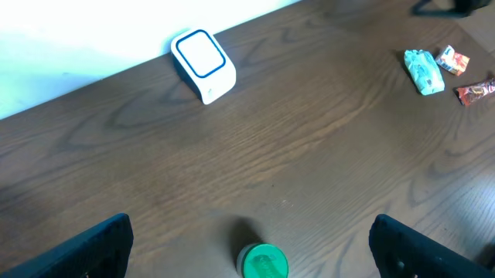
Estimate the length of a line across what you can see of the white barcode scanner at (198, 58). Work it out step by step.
True size ≈ 13.7 cm
Edges: (181, 34), (223, 93)
Apparent size = sqrt((223 - 181)^2 + (93 - 34)^2) = 72 px
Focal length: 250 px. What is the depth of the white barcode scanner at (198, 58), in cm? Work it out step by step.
Distance = focal length * true size / apparent size = 250 * 13.7 / 72 = 47.6 cm
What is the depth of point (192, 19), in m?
0.523
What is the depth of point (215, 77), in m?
0.485
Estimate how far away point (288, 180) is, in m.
0.496
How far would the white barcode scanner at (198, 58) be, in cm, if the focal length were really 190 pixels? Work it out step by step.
Distance = focal length * true size / apparent size = 190 * 13.7 / 72 = 36.2 cm
